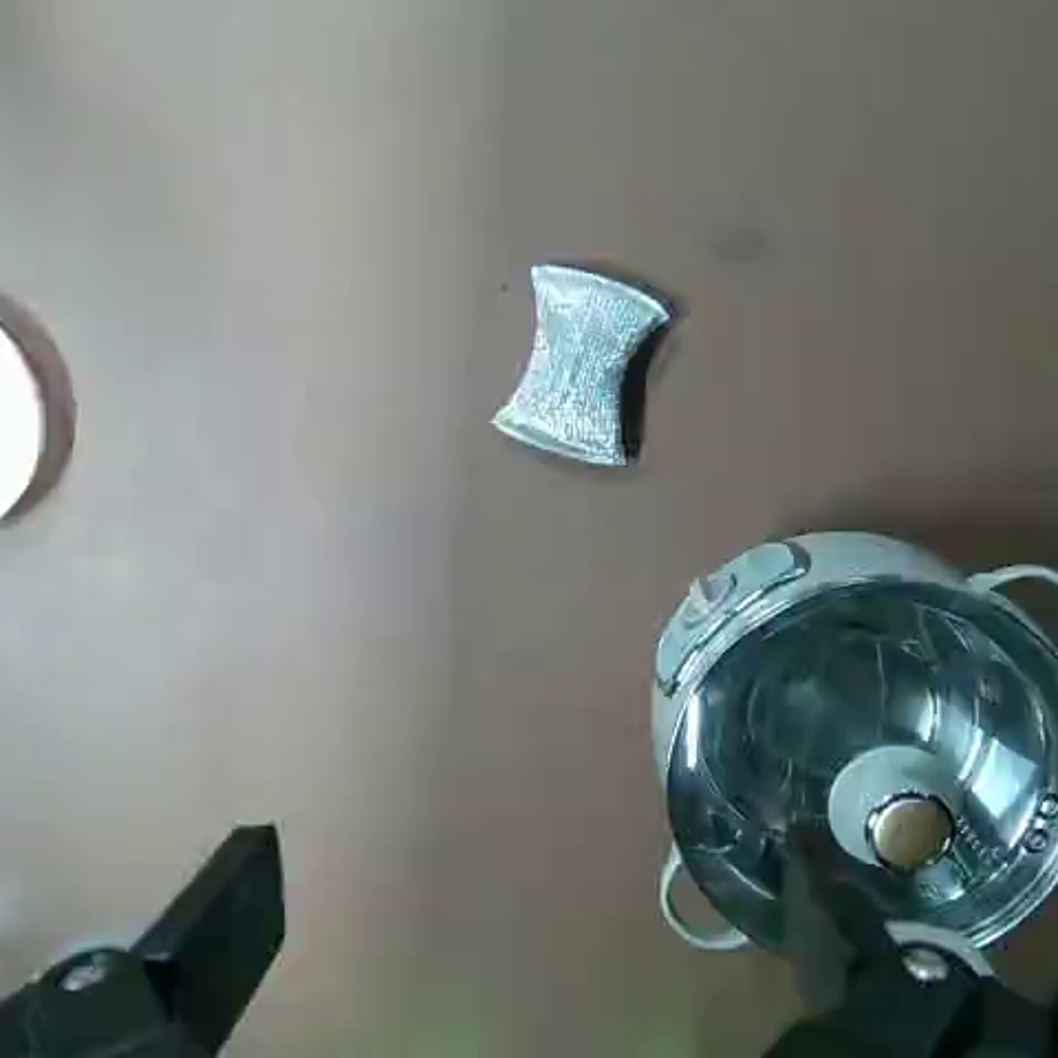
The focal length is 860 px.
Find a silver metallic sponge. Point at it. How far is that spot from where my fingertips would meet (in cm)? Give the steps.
Where the fingertips would meet: at (540, 831), depth: about 15.6 cm
Silver metallic sponge: at (596, 320), depth: about 56.4 cm
Ahead = object depth - fingertip depth = 56.4 - 15.6 = 40.8 cm
Right of the fingertips: about 1.5 cm
Down from the fingertips: about -19.5 cm
Straight-line distance = sqrt(ahead^2 + right^2 + down^2) = sqrt(40.8^2 + 1.5^2 + (-19.5)^2) = 45.2 cm
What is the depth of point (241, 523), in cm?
61.0
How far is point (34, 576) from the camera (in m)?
0.625
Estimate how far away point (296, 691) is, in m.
0.630
